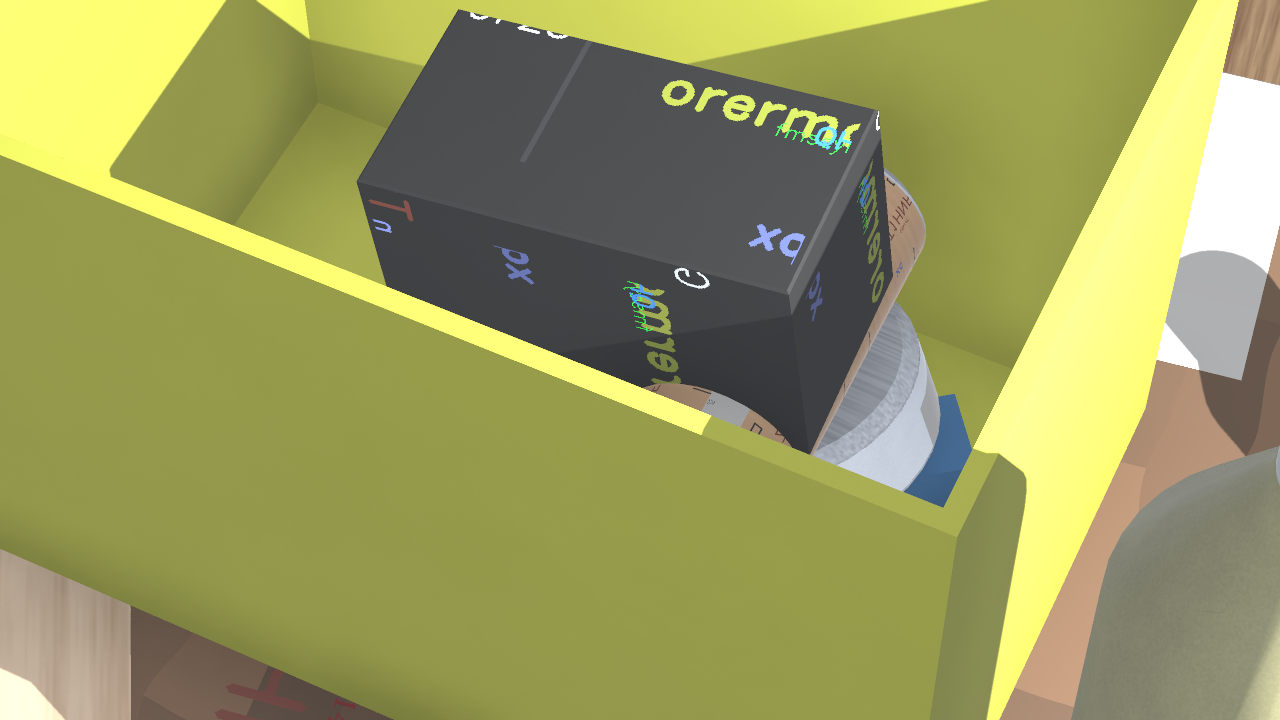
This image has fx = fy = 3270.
I'd like the distance from the camera to the box located at x=638, y=215. Use inches.
Answer: 34.1 inches
I'd like the distance from the camera to the spot at x=1161, y=546. Use inches.
Answer: 27.9 inches
I'd like the distance from the camera to the spot at x=1085, y=640. Use inches.
Answer: 38.8 inches
I'd like the distance from the camera to the spot at x=729, y=584. Use inches.
Answer: 32.0 inches
I'd like the distance from the camera to the spot at x=1084, y=339. Use inches.
Answer: 32.7 inches
I'd like the distance from the camera to the spot at x=766, y=168. Use inches.
Answer: 34.3 inches
